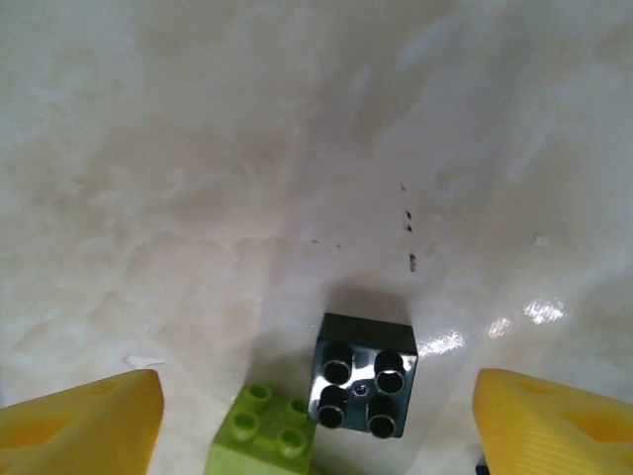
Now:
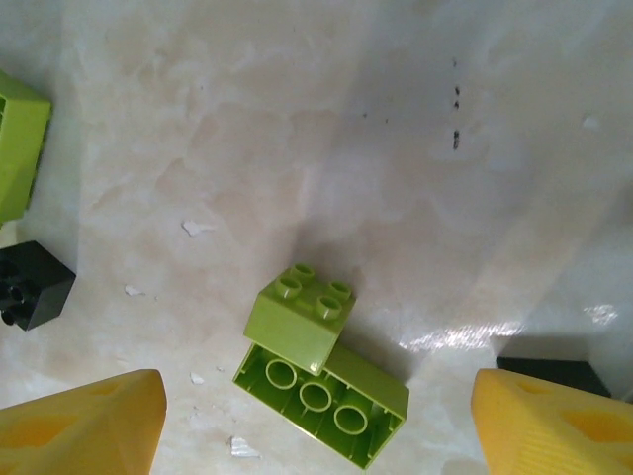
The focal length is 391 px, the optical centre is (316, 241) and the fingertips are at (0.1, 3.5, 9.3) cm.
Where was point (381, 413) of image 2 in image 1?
out of view
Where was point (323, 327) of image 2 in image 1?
[287, 469]
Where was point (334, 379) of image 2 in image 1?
out of view
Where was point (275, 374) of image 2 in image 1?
out of view
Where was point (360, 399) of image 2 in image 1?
out of view
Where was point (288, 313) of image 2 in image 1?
[247, 459]
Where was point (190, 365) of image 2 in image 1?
out of view
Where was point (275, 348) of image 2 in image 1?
out of view
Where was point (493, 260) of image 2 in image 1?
[463, 375]
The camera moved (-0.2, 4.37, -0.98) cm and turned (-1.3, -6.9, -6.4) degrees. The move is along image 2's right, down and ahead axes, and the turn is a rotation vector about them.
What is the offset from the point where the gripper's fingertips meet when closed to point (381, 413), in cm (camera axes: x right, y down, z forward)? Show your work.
Same point in image 1: out of view, so can't triangulate
Depth by eye ≈ 15.6 cm
Right of the camera = (x - centre x) * depth / focal length = (381 - 316) * 15.6 / 391 = 2.6 cm
Down from the camera = (y - centre y) * depth / focal length = (413 - 241) * 15.6 / 391 = 6.9 cm
Offset = (right, down, depth) - fingertips = (2.6, 6.9, 15.6) - (0.1, 3.5, 9.3) = (2.5, 3.4, 6.3) cm
Between the fingers? no
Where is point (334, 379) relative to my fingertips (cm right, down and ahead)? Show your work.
Same point in image 1: out of view, so can't triangulate
Depth by eye ≈ 15.3 cm
Right of the camera = (x - centre x) * depth / focal length = (334 - 316) * 15.3 / 391 = 0.7 cm
Down from the camera = (y - centre y) * depth / focal length = (379 - 241) * 15.3 / 391 = 5.4 cm
Offset = (right, down, depth) - fingertips = (0.7, 5.4, 15.3) - (0.1, 3.5, 9.3) = (0.6, 1.9, 6.0) cm
Between the fingers? no
